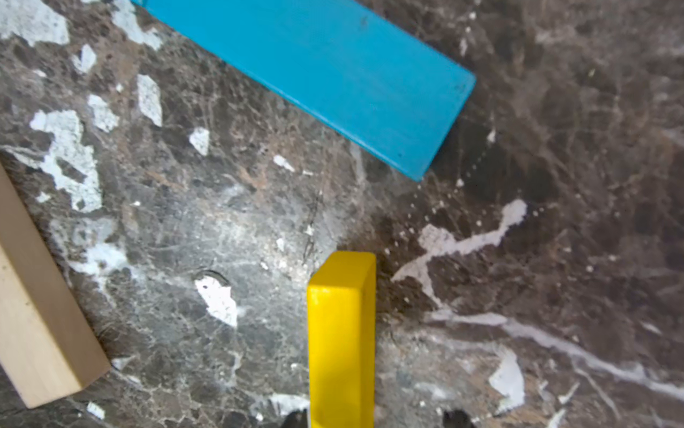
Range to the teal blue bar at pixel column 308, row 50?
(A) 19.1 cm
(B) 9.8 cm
(B)
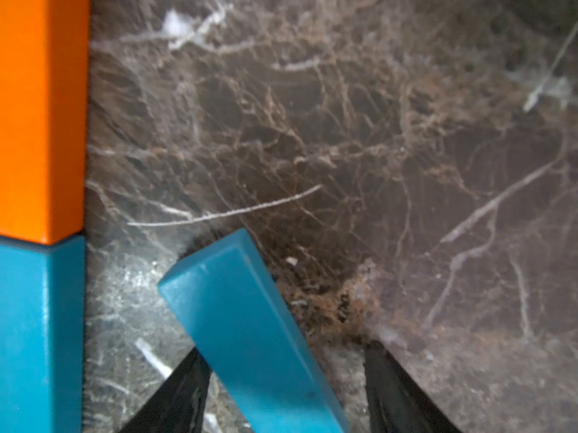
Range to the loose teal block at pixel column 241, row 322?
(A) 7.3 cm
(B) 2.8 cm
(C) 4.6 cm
(A)
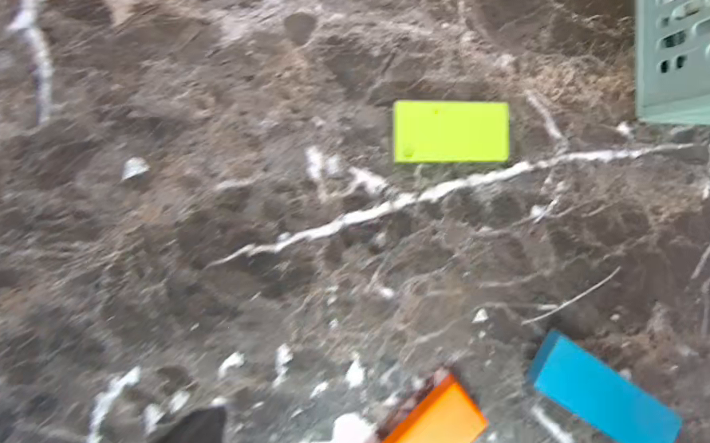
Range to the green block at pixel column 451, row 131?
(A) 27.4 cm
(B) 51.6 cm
(A)
